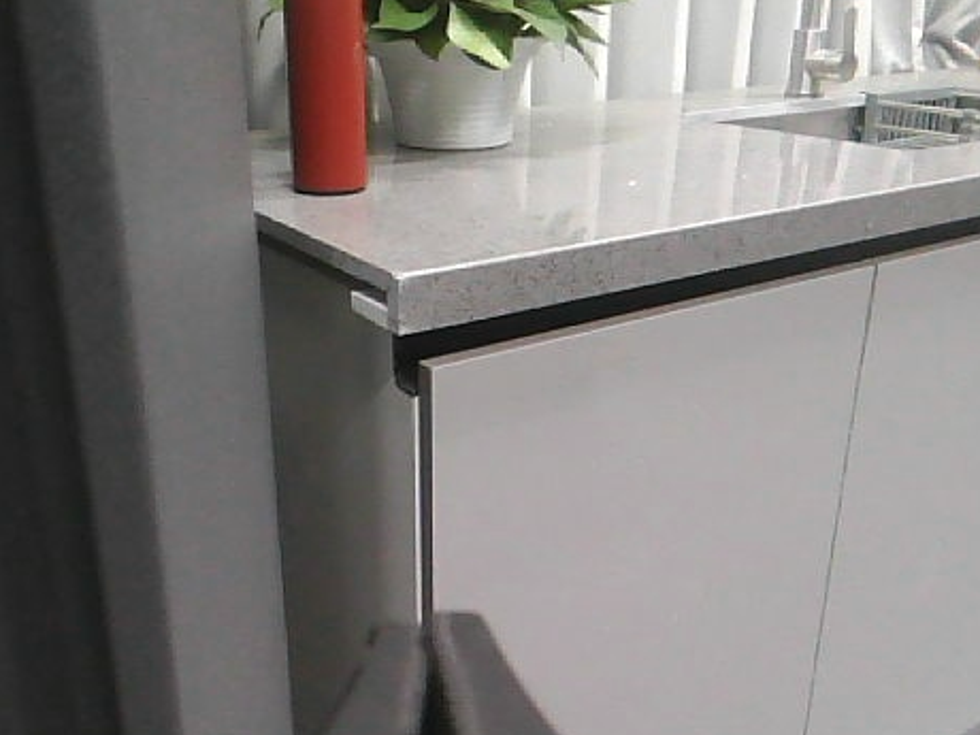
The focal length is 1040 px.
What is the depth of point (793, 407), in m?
0.97
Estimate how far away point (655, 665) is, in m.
0.96
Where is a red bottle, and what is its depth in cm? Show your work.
Pixel: (322, 50)
Edge pixels: (287, 54), (364, 50)
Apparent size = √((364 − 287)² + (54 − 50)²) = 77 px
Physical size ≈ 7.1 cm
Depth = focal length × physical size / apparent size = 1040 × 7.1 / 77 = 95.9 cm
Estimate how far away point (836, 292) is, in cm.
95.9
